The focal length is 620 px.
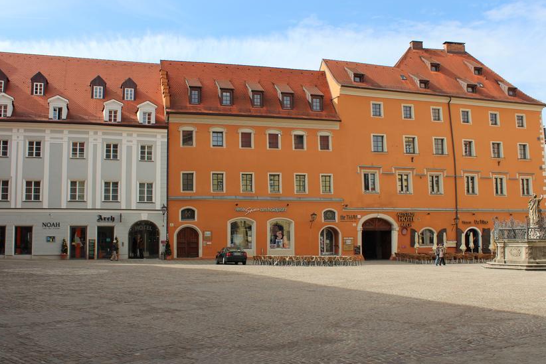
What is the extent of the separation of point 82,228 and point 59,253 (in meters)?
2.21

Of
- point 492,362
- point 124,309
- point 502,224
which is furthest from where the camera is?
point 502,224

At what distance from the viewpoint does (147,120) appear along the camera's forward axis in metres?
43.5

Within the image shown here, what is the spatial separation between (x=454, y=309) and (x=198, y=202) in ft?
99.2

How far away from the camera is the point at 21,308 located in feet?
45.8

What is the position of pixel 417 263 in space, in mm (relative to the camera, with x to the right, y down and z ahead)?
(9858, 5553, 41952)

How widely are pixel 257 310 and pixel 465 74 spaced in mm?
45969

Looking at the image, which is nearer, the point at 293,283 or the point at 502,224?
the point at 293,283

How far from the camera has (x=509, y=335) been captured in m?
11.0

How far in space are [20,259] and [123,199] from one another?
757cm

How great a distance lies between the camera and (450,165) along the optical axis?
49.8 meters

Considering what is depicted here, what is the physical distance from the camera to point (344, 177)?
46523mm

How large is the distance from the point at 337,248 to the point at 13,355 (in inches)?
1502

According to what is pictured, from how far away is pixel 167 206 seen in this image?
42587mm

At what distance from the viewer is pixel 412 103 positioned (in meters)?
49.7

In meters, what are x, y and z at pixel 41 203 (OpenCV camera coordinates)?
(-15.28, 1.43, 40.53)

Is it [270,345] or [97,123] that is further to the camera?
[97,123]

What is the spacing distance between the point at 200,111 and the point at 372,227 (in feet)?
51.7

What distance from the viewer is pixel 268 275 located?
25.3 metres

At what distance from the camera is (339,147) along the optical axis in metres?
46.9

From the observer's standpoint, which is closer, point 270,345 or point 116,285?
point 270,345

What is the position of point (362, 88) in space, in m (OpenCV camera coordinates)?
(6.95, -7.31, 47.97)

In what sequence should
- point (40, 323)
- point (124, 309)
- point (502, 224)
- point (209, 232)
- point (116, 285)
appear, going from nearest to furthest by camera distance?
point (40, 323) < point (124, 309) < point (116, 285) < point (502, 224) < point (209, 232)
